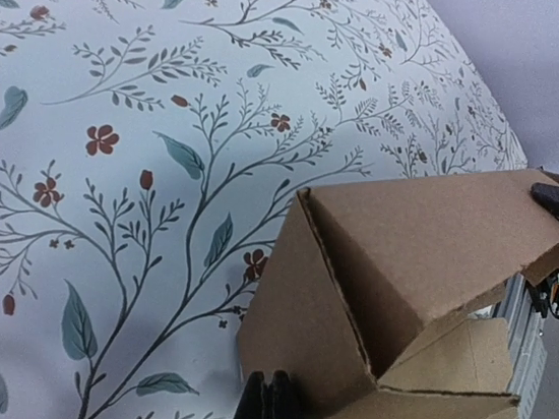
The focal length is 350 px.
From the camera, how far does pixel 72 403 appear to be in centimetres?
10.6

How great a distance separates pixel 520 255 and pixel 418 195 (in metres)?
0.039

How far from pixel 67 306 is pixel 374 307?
116 mm

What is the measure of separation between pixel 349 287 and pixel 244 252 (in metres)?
0.093

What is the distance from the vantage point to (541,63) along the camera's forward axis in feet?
1.412

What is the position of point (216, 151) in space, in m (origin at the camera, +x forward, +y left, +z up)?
(0.176, 0.032, 0.030)

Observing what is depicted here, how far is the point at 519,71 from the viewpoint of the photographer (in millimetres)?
463

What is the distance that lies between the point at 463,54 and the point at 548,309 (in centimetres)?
39.8

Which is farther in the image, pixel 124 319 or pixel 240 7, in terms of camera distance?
pixel 240 7

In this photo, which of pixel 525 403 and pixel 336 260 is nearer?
pixel 336 260

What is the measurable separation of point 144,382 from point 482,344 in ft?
0.780

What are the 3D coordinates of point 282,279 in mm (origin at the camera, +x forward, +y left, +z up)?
(106, -1, -22)

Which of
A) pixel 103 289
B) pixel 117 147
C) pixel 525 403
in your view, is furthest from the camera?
pixel 525 403

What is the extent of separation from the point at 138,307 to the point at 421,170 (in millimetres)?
237

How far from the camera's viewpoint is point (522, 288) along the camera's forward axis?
332mm

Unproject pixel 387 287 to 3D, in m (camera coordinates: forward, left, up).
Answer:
(0.071, -0.023, -0.017)

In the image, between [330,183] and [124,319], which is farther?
[330,183]

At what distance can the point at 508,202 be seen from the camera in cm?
12.0

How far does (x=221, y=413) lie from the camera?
136mm

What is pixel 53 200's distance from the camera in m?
0.126

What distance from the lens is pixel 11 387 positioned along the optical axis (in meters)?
0.095

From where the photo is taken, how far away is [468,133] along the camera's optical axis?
14.01 inches

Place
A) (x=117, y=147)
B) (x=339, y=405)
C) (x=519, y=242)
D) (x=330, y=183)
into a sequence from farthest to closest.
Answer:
(x=330, y=183) → (x=117, y=147) → (x=519, y=242) → (x=339, y=405)
